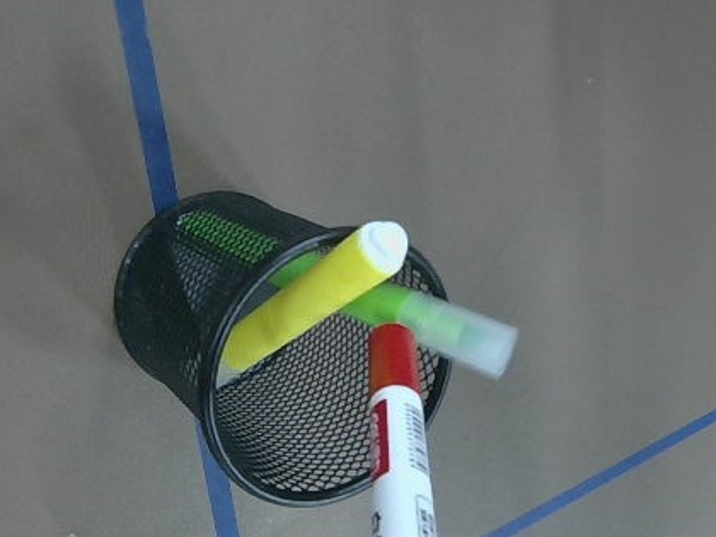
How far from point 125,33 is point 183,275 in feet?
0.29

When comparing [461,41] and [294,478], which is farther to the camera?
[461,41]

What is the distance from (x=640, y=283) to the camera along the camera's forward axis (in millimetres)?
465

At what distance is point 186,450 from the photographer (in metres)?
0.33

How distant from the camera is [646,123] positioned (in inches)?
17.09

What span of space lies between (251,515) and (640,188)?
27.4 centimetres

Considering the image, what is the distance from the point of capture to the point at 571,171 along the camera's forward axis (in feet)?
1.35

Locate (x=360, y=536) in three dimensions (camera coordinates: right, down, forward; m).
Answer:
(0.001, 0.134, 0.393)

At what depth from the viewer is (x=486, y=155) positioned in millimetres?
379

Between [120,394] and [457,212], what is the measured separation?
17.4 centimetres

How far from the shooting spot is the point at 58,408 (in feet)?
0.97

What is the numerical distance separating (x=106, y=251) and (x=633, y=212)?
0.961ft

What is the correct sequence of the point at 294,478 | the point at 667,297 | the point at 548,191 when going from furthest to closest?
1. the point at 667,297
2. the point at 548,191
3. the point at 294,478

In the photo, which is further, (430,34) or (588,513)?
(588,513)

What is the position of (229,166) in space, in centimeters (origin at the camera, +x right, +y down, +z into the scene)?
(-5.0, -4.0, 30.9)

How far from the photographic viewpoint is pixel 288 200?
328mm

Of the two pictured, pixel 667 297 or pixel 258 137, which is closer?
pixel 258 137

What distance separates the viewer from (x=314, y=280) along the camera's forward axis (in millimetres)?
227

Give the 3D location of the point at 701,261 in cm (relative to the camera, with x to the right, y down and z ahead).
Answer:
(21.3, -0.4, 49.2)

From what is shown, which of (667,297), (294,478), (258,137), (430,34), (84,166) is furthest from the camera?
(667,297)

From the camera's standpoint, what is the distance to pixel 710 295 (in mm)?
506

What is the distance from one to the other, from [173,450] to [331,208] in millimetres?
121

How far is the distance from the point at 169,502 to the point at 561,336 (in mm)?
230
